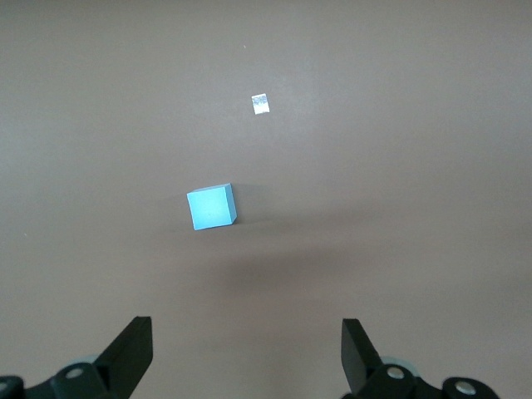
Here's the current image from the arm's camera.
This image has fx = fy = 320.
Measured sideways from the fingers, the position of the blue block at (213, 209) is 75 mm to the left.
